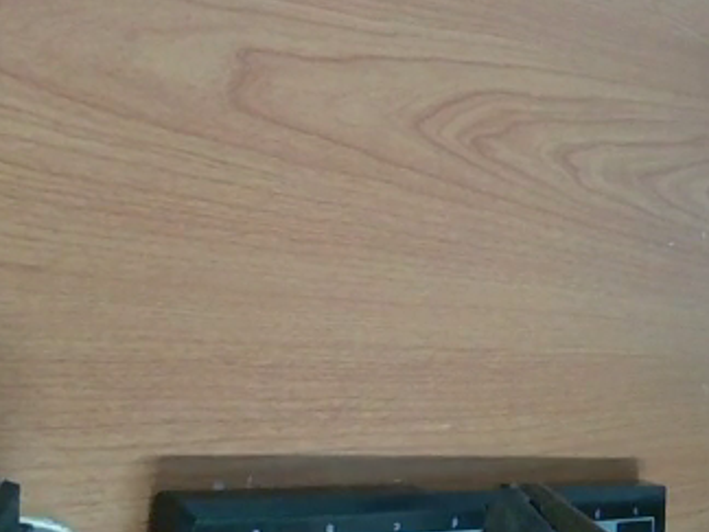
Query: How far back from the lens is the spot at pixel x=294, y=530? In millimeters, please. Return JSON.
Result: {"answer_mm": 286}
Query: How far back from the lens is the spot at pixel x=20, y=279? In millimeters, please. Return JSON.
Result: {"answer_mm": 241}
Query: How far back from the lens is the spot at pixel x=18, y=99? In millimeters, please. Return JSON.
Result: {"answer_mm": 240}
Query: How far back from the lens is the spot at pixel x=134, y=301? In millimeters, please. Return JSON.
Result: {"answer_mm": 266}
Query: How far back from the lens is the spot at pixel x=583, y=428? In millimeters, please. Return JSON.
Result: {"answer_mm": 426}
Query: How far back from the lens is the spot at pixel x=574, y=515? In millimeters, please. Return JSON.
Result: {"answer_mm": 85}
